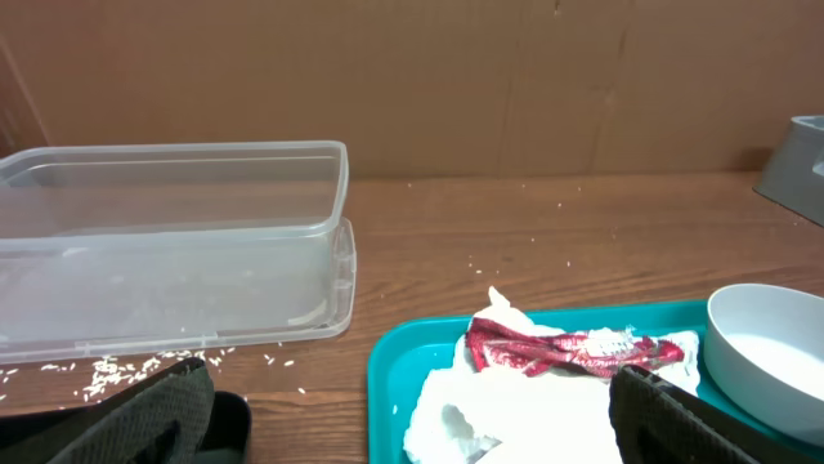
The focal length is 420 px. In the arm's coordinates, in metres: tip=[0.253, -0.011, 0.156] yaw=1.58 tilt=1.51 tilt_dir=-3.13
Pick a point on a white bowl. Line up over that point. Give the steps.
White bowl: pixel (765, 328)
Going straight down, the gripper lands: below the picture
Error right in the picture ≈ 0.281 m
Error up in the picture ≈ 0.182 m
Picture right, in the arm's axes = (cos(yaw), sin(yaw)) = (cos(1.58), sin(1.58)) = (-0.009, 1.000)
Picture up, in the arm's axes = (-sin(yaw), cos(yaw)) = (-1.000, -0.009)
Move = error right · picture right + error up · picture up = 0.281 · (-0.009, 1.000) + 0.182 · (-1.000, -0.009) = (-0.185, 0.279) m
Goal = tip + move = (0.253, -0.011) + (-0.185, 0.279) = (0.068, 0.268) m
Distance to move = √((-0.185)² + 0.279²) = 0.335 m
Lined up already (within 0.02 m)? 0.335 ≥ 0.02, so no
